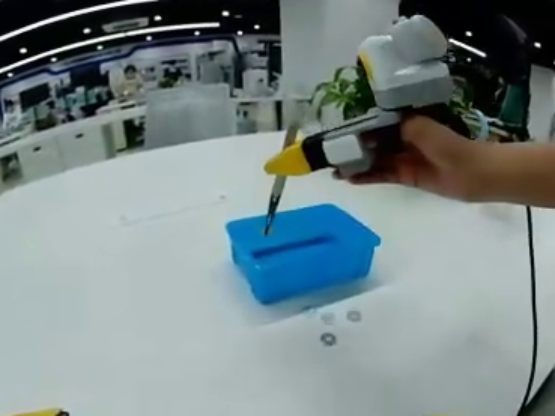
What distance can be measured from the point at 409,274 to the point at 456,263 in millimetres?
95

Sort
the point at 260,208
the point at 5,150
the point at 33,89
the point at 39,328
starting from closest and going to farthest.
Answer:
the point at 39,328
the point at 260,208
the point at 5,150
the point at 33,89

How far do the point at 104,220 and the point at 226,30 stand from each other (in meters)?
4.966

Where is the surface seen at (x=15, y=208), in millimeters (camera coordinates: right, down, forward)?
(-725, -34, 670)

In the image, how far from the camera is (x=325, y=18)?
7.986ft

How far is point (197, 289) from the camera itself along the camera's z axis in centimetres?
37.6

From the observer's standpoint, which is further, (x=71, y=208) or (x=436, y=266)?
(x=71, y=208)

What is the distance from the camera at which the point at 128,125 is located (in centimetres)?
323.1

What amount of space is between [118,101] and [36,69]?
5.053 ft

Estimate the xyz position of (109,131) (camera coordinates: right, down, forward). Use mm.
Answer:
(-1491, -751, 2540)

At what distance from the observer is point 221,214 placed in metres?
0.567

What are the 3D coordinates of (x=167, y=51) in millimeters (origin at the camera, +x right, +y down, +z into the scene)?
(-1624, -2528, 4358)

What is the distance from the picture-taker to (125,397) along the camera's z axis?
22.7 cm

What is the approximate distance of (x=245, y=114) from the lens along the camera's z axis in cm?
358.2

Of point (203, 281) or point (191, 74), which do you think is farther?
point (191, 74)

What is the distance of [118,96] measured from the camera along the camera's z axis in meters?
4.162

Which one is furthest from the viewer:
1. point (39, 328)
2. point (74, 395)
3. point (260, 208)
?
point (260, 208)

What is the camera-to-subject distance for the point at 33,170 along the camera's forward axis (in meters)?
1.977

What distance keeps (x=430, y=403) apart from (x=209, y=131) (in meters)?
1.514

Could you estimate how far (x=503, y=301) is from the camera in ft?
1.133

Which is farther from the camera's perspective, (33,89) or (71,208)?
(33,89)

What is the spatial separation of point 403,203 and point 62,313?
628mm

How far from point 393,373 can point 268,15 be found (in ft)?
18.110
